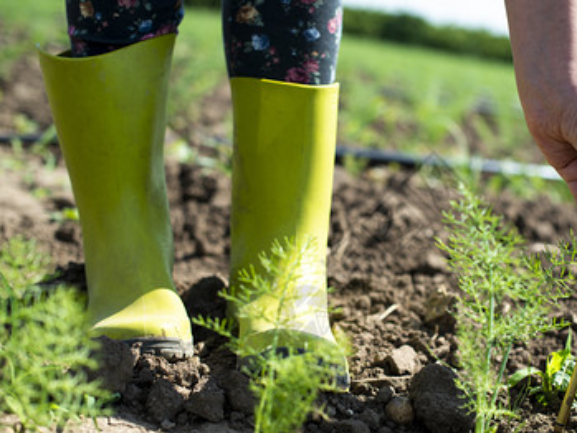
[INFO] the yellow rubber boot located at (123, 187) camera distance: 1093 millimetres
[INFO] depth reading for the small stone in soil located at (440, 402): 975 millimetres
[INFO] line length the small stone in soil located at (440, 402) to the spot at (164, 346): 263 millimetres
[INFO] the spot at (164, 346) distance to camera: 1024 millimetres
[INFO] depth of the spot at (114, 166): 1086 millimetres
